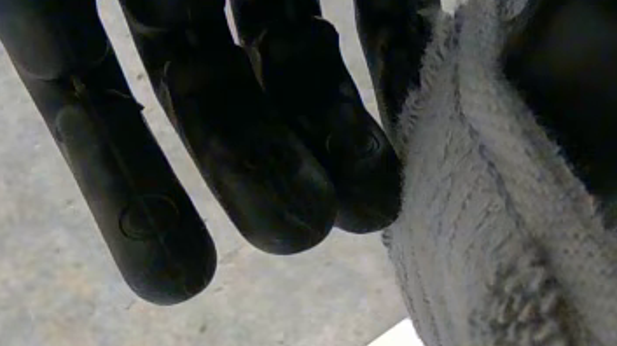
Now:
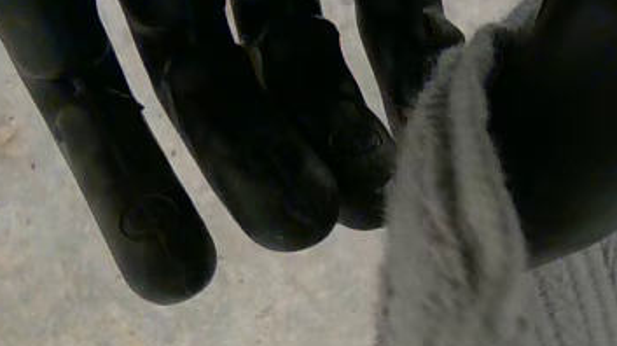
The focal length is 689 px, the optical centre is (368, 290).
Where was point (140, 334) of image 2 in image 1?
[87, 267]
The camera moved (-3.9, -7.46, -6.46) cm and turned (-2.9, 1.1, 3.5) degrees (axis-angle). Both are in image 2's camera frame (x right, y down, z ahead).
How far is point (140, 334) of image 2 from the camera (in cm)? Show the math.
In image 1: (87, 267)
Lens distortion: small
Without the rotation = (87, 267) rotated by (2.9, -1.1, -3.5) degrees = (69, 250)
Parallax in y = 250 - 334 = -84 px
Pixels from centre = 250 - 290 = -40 px
Depth = (focal length · move down - pixels from centre · move ahead) / parallax = (689 · (-7.46) - (-40) · (-6.46)) / (-84) = (-5139.94 - 258.4) / (-84) = -5398.34 / (-84) = 64.3 cm
